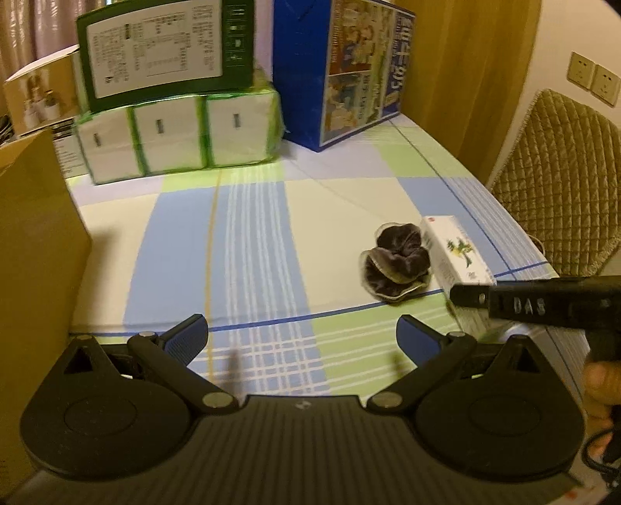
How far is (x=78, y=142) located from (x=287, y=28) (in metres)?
0.295

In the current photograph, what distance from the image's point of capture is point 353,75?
1.142ft

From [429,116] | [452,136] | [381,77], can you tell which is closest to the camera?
[381,77]

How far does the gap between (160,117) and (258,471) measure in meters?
0.336

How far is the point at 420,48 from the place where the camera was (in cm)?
47.7

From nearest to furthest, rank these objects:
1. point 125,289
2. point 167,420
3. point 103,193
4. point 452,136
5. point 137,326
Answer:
point 167,420, point 137,326, point 125,289, point 103,193, point 452,136

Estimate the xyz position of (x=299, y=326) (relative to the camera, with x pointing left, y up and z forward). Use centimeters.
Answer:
(0.2, -5.7, 20.4)

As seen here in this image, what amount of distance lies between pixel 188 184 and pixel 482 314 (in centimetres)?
32.0

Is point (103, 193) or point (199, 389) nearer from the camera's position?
point (199, 389)

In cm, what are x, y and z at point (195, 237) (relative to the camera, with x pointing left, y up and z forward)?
(10.0, 0.9, 25.8)

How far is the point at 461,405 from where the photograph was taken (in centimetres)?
5.2

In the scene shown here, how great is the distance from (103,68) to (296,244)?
0.290m

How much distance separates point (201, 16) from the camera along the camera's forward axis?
21.1cm

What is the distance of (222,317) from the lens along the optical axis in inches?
8.01

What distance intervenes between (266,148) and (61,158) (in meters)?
0.299

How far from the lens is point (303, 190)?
31.9 centimetres

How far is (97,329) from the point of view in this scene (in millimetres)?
180

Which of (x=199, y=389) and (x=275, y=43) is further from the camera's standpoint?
(x=275, y=43)

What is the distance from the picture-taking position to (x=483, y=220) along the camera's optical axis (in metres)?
0.310

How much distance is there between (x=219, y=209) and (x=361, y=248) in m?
0.145

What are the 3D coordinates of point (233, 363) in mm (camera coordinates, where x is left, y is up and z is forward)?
(47, -78, 180)

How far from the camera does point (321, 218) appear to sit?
287mm

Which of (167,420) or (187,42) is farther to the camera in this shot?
(187,42)
